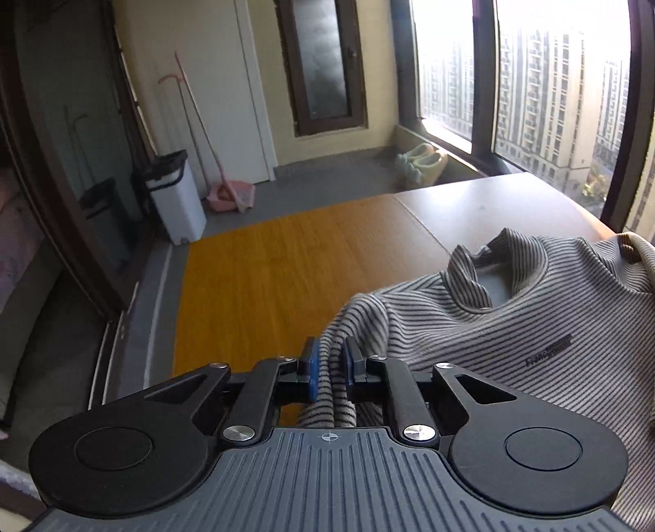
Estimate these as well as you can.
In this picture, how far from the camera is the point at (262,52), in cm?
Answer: 132.7 centimetres, roughly.
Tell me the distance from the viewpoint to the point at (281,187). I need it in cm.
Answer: About 170.3 centimetres from the camera.
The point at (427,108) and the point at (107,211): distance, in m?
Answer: Looks like 1.854 metres.
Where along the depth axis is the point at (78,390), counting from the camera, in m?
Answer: I'd say 0.756 metres.
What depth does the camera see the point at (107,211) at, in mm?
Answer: The point at (107,211) sits about 1169 millimetres away.
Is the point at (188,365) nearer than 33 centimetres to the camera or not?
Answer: Yes
